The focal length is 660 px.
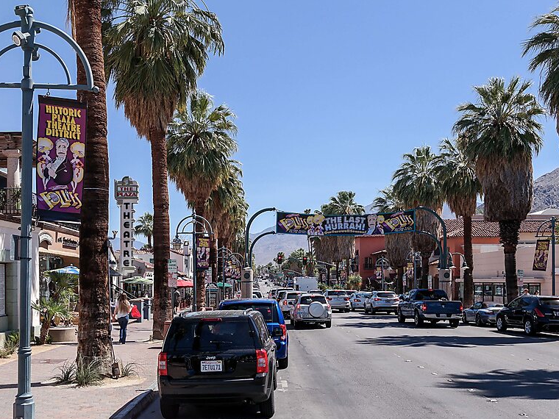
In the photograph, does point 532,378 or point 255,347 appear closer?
point 255,347

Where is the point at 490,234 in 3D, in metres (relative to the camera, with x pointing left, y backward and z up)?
(-23.19, -71.91, -2.78)

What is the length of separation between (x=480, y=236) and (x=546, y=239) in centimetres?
3326

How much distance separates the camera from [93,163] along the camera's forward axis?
14.0 meters

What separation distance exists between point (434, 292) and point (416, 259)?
32608 mm

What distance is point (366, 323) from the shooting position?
36.6 meters

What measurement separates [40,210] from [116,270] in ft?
93.3

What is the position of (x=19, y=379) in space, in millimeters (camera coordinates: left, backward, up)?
(3453, -8704, -2262)

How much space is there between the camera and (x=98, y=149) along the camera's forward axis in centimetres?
1410

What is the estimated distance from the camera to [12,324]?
21405mm

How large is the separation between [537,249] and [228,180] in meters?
22.9

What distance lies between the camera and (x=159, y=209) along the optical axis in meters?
25.1

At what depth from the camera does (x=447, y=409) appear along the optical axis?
1066 cm

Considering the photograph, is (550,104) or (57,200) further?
(550,104)

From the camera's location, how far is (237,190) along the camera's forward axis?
180 ft

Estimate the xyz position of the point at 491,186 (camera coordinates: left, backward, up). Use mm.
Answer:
(-11810, -36479, 1289)

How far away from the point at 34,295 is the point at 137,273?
1480 inches

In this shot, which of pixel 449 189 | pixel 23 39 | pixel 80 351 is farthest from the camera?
pixel 449 189

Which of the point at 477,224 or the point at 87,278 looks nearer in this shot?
the point at 87,278

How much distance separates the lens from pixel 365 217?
154ft

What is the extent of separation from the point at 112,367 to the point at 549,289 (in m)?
42.2

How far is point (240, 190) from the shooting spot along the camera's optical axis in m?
57.6

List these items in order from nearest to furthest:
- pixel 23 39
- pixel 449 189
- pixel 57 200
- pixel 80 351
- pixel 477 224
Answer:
pixel 23 39 < pixel 57 200 < pixel 80 351 < pixel 449 189 < pixel 477 224
